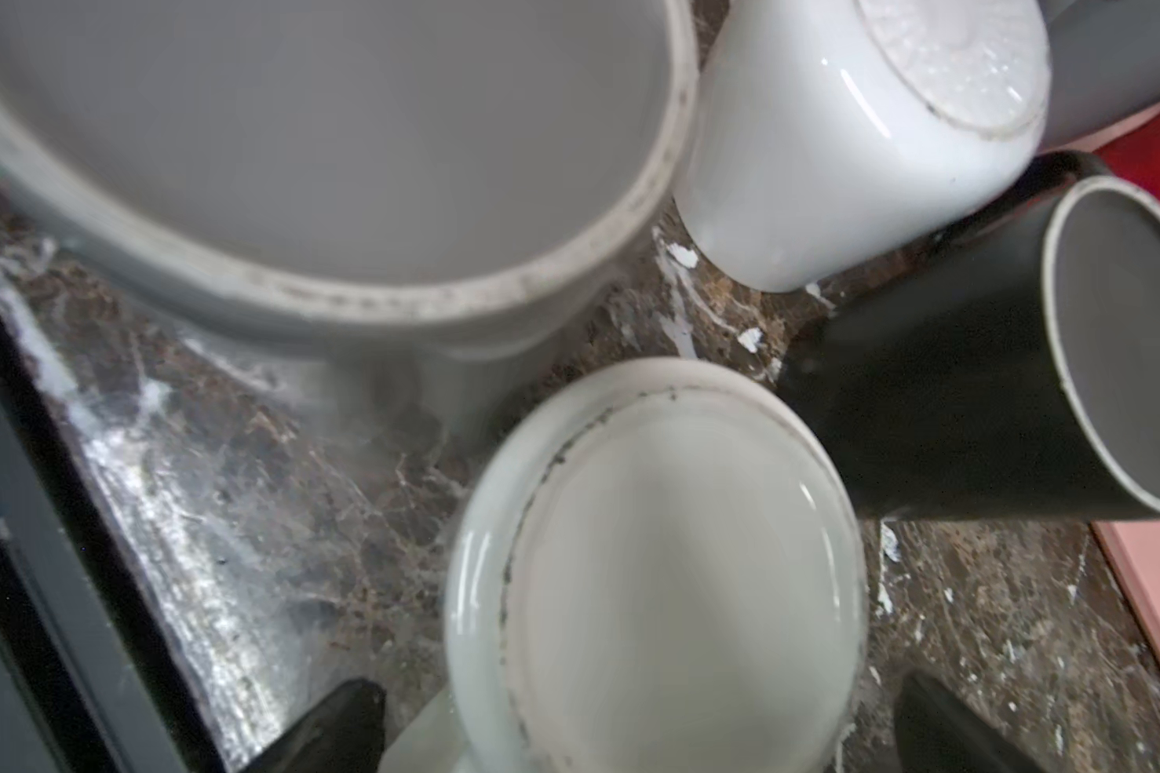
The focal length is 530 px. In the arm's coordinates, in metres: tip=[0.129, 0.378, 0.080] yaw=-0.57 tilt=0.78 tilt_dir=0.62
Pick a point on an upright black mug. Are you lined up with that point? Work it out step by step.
Upright black mug: pixel (1025, 344)
Where the gripper would land if lowered straight down: (638, 705)
Gap right in the picture ≈ 0.081 m
Gap up in the picture ≈ 0.067 m
Picture right, in the arm's axes = (cos(yaw), sin(yaw)) = (cos(-0.57), sin(-0.57)) = (0.842, -0.540)
Picture up, in the arm's axes = (-sin(yaw), cos(yaw)) = (0.540, 0.842)
Move = gap right × picture right + gap up × picture up = 0.081 × (0.842, -0.540) + 0.067 × (0.540, 0.842) = (0.104, 0.013) m
Goal = tip + move = (0.129, 0.378) + (0.104, 0.013) = (0.233, 0.391) m
Distance to move = √(0.104² + 0.013²) = 0.105 m
Lined up (within 0.02 m)? 0.105 ≥ 0.02, so no
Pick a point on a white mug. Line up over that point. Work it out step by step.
White mug: pixel (658, 614)
Where the gripper would land if lowered straight down: (638, 705)
Gap right in the picture ≈ -0.002 m
Gap up in the picture ≈ 0.016 m
Picture right, in the arm's axes = (cos(yaw), sin(yaw)) = (cos(-0.57), sin(-0.57)) = (0.842, -0.540)
Picture up, in the arm's axes = (-sin(yaw), cos(yaw)) = (0.540, 0.842)
Move = gap right × picture right + gap up × picture up = -0.002 × (0.842, -0.540) + 0.016 × (0.540, 0.842) = (0.007, 0.015) m
Goal = tip + move = (0.129, 0.378) + (0.007, 0.015) = (0.136, 0.393) m
Distance to move = √(0.007² + 0.015²) = 0.017 m
Lined up to begin with (within 0.02 m)? 0.017 < 0.02, so yes
